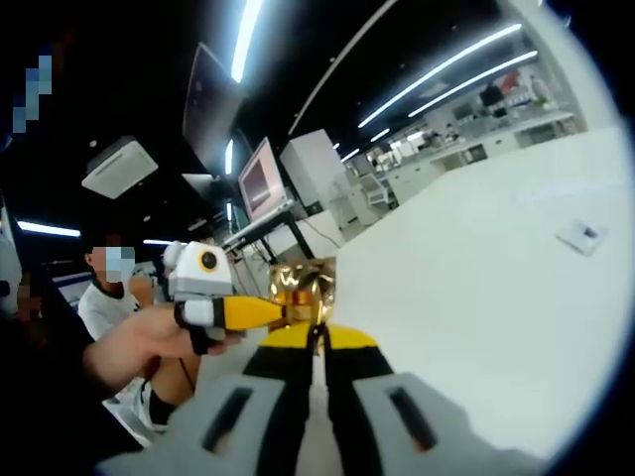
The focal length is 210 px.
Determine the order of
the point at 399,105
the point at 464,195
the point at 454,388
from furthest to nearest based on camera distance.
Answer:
the point at 399,105 → the point at 464,195 → the point at 454,388

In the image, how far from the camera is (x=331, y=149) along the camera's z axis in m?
4.768

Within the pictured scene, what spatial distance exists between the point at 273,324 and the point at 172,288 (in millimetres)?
151

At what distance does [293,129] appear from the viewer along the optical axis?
4.306 m

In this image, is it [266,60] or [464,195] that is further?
[266,60]

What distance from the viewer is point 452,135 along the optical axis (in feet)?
12.575

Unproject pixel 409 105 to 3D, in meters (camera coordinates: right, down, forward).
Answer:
(2.306, -3.218, 4.084)

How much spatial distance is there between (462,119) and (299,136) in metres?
4.095

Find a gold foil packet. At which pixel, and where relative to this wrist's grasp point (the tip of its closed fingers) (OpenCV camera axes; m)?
[303,288], offset (-0.021, -0.019, 0.012)

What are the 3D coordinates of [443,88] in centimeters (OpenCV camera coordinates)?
(300.9, -348.1, 334.8)

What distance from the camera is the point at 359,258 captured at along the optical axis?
0.433 m

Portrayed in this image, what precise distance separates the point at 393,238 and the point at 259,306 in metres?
0.370

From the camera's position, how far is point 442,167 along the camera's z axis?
226.8 cm

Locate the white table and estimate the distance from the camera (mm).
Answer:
[477,288], 161 mm

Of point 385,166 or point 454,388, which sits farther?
point 385,166

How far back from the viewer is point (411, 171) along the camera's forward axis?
2442 mm

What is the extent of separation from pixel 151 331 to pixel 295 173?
506.1 centimetres

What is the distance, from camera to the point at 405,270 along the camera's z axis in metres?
0.286

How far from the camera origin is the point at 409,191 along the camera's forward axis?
2620 mm
